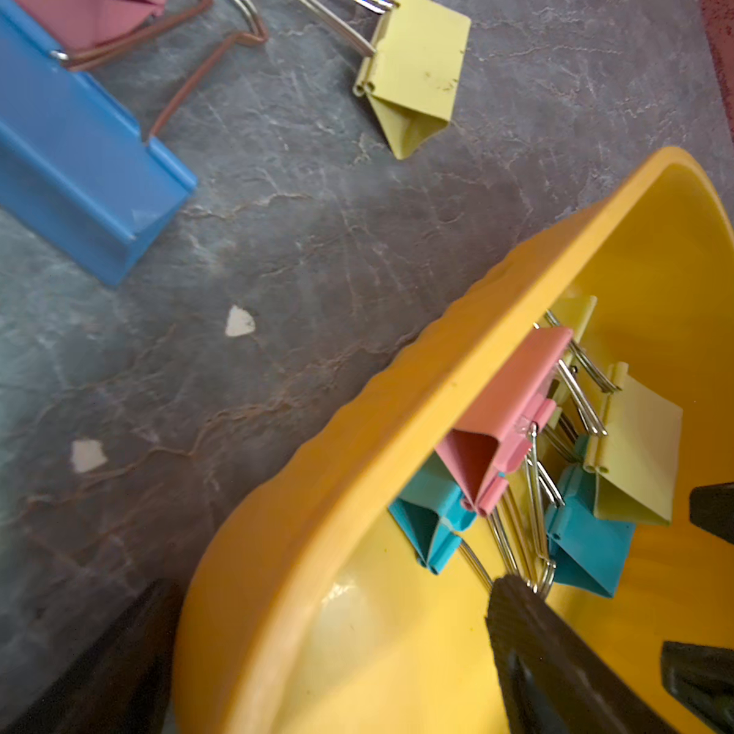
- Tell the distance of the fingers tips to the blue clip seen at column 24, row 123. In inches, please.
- 4.4 in
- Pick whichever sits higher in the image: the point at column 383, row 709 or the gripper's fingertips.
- the gripper's fingertips
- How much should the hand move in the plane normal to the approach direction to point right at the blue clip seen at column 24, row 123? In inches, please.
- left 2.3 in, up 3.6 in
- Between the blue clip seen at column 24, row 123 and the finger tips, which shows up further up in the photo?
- the blue clip seen at column 24, row 123
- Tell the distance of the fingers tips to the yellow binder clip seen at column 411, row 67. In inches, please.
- 6.3 in
